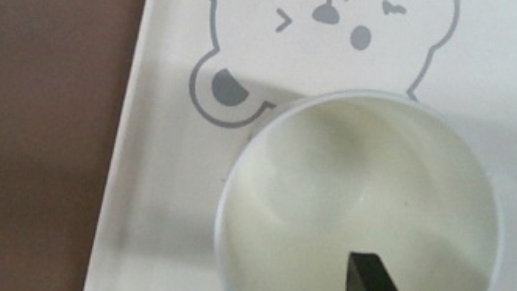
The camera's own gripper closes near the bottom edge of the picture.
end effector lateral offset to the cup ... 3 inches to the right
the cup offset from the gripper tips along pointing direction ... 3 inches
